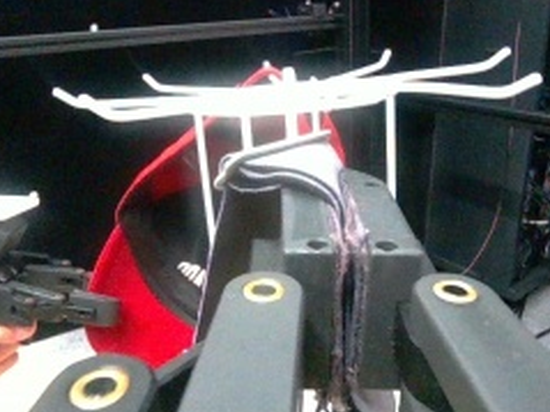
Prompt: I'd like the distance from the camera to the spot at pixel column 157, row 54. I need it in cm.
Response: Around 127.6 centimeters.

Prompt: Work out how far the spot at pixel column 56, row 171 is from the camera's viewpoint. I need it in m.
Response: Around 1.221 meters.

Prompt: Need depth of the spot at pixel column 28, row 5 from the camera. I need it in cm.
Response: Around 108.0 centimeters.

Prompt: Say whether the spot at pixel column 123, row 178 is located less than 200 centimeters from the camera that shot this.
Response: Yes.

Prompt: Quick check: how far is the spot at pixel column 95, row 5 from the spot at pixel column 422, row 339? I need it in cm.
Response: Around 127.5 centimeters.

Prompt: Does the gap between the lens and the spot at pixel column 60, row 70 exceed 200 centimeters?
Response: No.

